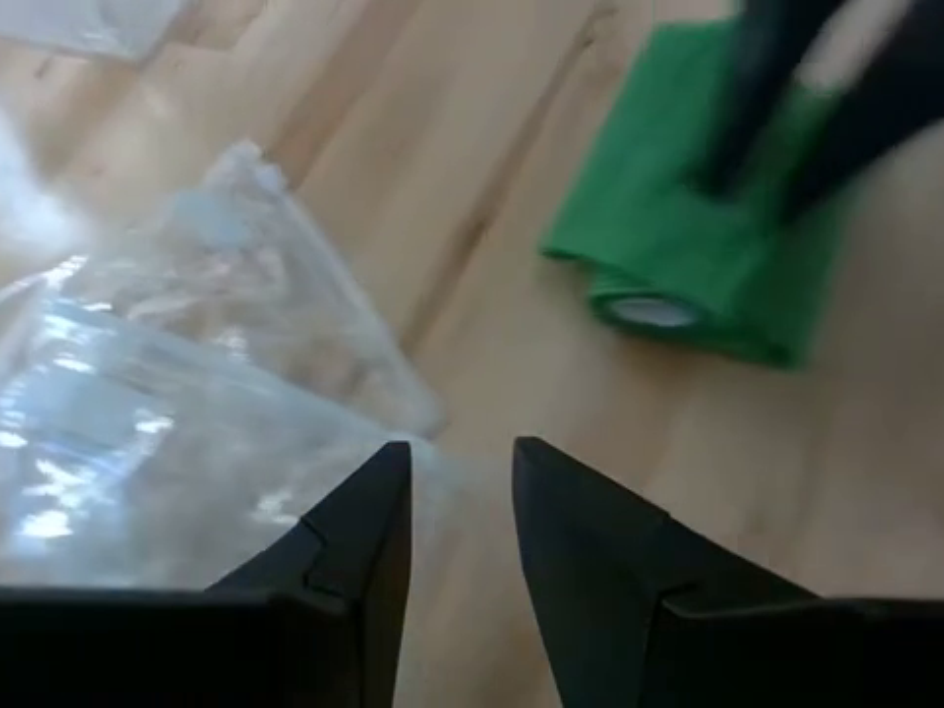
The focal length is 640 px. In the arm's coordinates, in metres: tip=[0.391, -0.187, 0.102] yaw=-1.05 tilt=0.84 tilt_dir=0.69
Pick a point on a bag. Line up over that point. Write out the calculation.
Bag: at (158, 374)
Going straight down, the gripper lands at: (493, 572)
Offset right in the image: about -0.128 m
Offset up in the image: about 0.079 m
Image right, in the arm's axes = (cos(yaw), sin(yaw)) = (cos(-1.05), sin(-1.05)) = (0.498, -0.867)
Image up, in the arm's axes = (-sin(yaw), cos(yaw)) = (0.867, 0.498)
Move = offset right * image right + offset up * image up = -0.128 * (0.498, -0.867) + 0.079 * (0.867, 0.498) = (0.005, 0.150) m
Target = tip + move = (0.391, -0.187) + (0.005, 0.150) = (0.396, -0.037) m
Distance to move = sqrt(0.005^2 + 0.150^2) = 0.150 m
Lined up to begin with (within 0.02 m)? 0.150 >= 0.02, so no
